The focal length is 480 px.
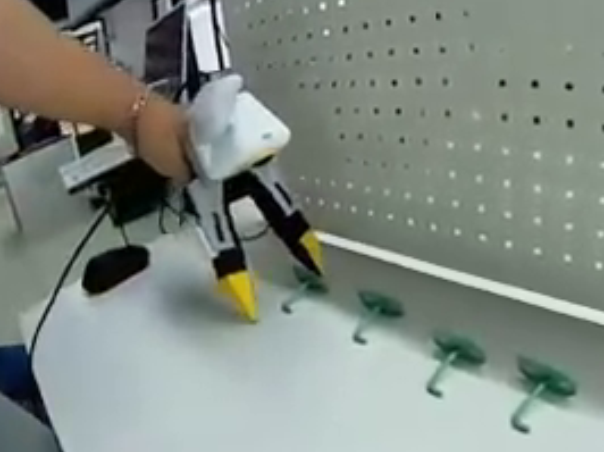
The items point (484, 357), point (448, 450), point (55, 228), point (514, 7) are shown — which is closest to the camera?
point (448, 450)

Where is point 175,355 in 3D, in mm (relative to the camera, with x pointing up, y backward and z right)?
(-111, -409, -116)

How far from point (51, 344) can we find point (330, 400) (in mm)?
352

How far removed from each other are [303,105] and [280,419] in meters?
0.318

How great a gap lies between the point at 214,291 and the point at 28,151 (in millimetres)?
4664

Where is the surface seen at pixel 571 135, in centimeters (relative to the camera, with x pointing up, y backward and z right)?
(6.5, -28.2, 17.6)

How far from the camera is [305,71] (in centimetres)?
47.5

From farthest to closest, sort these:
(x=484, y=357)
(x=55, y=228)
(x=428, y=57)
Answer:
(x=55, y=228), (x=428, y=57), (x=484, y=357)

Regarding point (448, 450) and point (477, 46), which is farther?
point (477, 46)

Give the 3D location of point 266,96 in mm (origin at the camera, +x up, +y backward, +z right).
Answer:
(149, -546, -45)

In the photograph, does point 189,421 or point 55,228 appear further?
point 55,228

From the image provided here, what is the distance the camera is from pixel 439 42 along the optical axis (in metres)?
0.339

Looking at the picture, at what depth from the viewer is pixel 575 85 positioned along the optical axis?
10.48 inches

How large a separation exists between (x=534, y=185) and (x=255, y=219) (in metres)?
0.429

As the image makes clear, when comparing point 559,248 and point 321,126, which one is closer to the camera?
point 559,248

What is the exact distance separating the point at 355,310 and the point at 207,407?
15.5 centimetres

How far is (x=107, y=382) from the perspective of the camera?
15.51 inches

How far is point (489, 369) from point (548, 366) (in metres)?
0.045

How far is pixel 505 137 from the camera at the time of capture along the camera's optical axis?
1.067 ft

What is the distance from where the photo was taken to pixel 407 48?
1.198ft

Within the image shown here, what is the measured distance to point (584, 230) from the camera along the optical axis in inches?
11.72

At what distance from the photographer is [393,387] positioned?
1.022 feet

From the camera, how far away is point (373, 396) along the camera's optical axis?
1.011 feet
